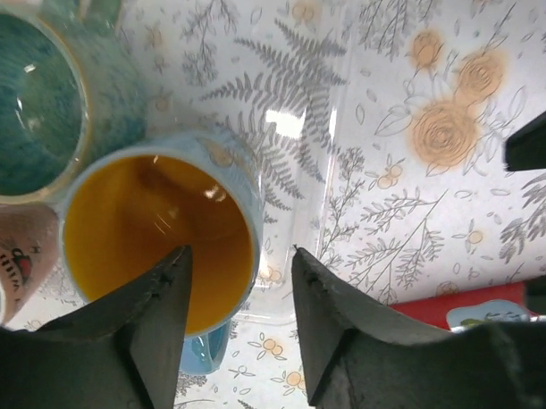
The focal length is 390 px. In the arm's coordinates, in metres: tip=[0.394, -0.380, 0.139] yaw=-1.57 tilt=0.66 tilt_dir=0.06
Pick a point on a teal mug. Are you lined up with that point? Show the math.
Teal mug: at (27, 96)
Going straight down, the gripper lands at: (250, 193)
Error right in the picture ≈ -0.148 m
Error up in the picture ≈ 0.065 m
Picture right, in the arm's axes = (cos(yaw), sin(yaw)) = (cos(-1.57), sin(-1.57)) = (0.001, -1.000)
Picture up, in the arm's axes = (-sin(yaw), cos(yaw)) = (1.000, 0.001)
Move = error right * picture right + error up * picture up = -0.148 * (0.001, -1.000) + 0.065 * (1.000, 0.001) = (0.065, 0.148) m
New position = tip + move = (0.394, -0.380) + (0.065, 0.148) = (0.459, -0.232) m
Distance to move = sqrt(0.065^2 + 0.148^2) = 0.162 m
Lined up (within 0.02 m)? 0.162 >= 0.02, so no
